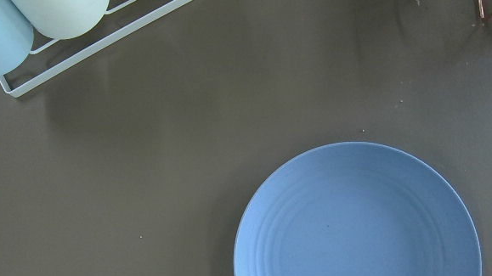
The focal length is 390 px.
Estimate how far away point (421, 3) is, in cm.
40.7
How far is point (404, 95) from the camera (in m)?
0.401
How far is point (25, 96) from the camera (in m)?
0.426
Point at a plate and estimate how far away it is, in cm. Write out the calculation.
Position in the image: (357, 267)
Edge pixels: (234, 265), (481, 265)
Size in pixels = 481 − 234 = 247 px
Real size ≈ 22.8 cm
Depth = focal length × real size / size in pixels = 390 × 22.8 / 247 = 36.0 cm
